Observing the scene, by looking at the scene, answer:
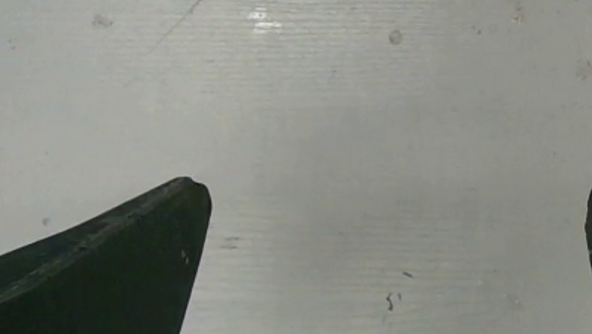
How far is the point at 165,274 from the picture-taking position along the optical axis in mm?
135

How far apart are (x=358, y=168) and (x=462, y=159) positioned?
0.05m

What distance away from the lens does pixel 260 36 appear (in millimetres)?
314

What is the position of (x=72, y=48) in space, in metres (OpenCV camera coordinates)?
(-0.102, -0.056, 0.322)

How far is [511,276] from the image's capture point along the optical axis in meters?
0.32

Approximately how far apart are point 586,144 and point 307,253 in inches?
5.87

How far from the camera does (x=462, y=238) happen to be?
318mm

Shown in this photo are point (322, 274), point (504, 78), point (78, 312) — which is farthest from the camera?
point (322, 274)

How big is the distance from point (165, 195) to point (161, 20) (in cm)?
19.9

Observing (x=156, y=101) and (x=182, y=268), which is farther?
(x=156, y=101)

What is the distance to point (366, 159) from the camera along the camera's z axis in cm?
31.7

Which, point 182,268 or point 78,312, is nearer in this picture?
point 78,312

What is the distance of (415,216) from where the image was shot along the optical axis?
318 millimetres

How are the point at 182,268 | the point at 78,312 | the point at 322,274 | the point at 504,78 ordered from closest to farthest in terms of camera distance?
1. the point at 78,312
2. the point at 182,268
3. the point at 504,78
4. the point at 322,274

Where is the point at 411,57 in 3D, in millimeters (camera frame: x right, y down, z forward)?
(56, -53, 308)

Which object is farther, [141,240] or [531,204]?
[531,204]

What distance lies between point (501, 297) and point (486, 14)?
142mm

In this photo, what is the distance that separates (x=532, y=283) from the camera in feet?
1.04

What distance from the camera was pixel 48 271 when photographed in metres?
0.10

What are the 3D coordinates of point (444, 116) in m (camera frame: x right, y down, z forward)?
(0.073, -0.025, 0.310)

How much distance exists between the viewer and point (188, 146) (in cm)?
32.3

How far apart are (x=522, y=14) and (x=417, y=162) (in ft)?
0.29

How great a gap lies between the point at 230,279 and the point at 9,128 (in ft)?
0.41
